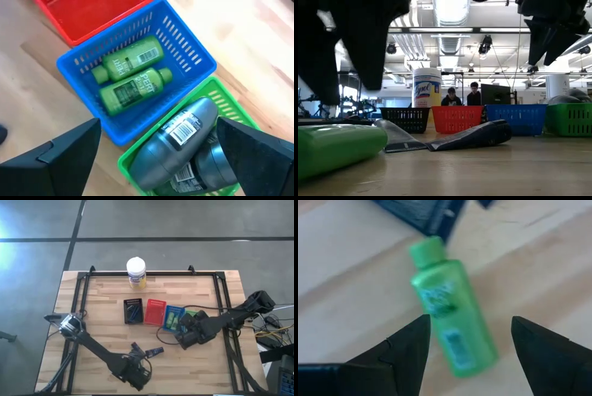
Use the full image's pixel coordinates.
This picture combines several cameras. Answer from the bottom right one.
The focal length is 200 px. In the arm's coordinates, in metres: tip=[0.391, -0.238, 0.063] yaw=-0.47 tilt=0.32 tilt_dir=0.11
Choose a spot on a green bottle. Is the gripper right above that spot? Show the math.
Green bottle: pixel (451, 326)
Where the gripper would land: (462, 314)
Error right in the image ~ -0.007 m
Error up in the image ~ -0.009 m
Image right, in the arm's axes = (cos(yaw), sin(yaw)) = (cos(-0.47), sin(-0.47)) = (0.892, -0.453)
Image up, in the arm's axes = (-sin(yaw), cos(yaw)) = (0.453, 0.892)
Move = error right * image right + error up * image up = -0.007 * (0.892, -0.453) + (-0.009) * (0.453, 0.892) = (-0.010, -0.005) m
New position = tip + move = (0.391, -0.238) + (-0.010, -0.005) = (0.381, -0.243) m
Length of the move = sqrt((-0.010)**2 + (-0.005)**2) = 0.011 m
Lined up (within 0.02 m)? 0.011 < 0.02, so yes
